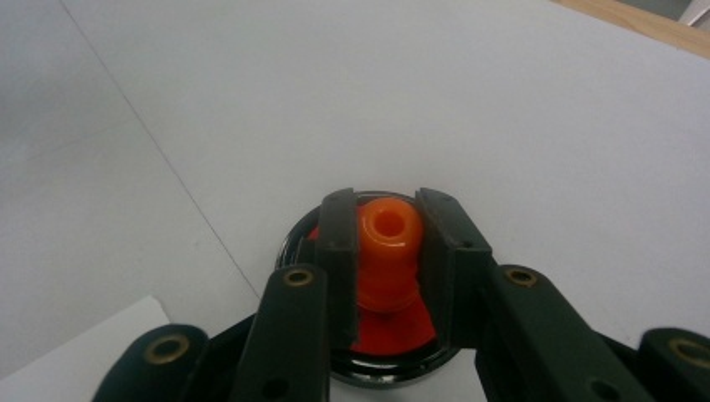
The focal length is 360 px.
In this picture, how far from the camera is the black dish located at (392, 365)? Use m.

It's 0.100m away.

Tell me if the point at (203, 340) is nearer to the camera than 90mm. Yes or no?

Yes.

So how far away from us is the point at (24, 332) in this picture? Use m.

About 0.118m from the camera.

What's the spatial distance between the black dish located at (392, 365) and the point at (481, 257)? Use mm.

Roughly 45mm.

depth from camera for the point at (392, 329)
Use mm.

I'd estimate 92mm.

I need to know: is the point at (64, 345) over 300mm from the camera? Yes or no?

No.

